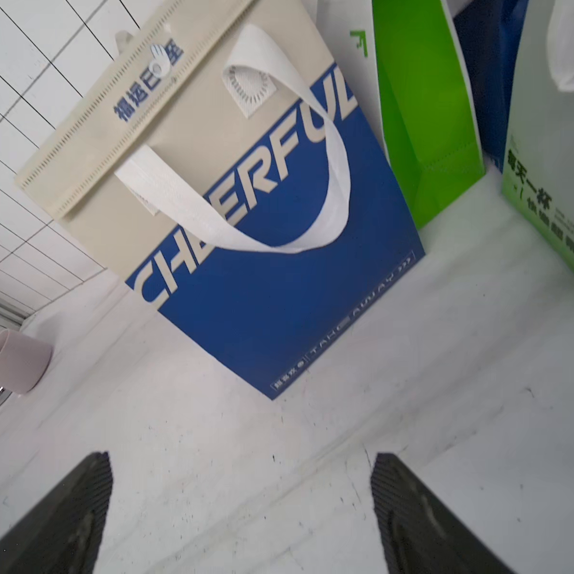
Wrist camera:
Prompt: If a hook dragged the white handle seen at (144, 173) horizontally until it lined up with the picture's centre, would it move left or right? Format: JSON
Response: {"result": "right"}

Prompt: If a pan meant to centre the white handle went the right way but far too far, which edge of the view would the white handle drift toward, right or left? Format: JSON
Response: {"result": "right"}

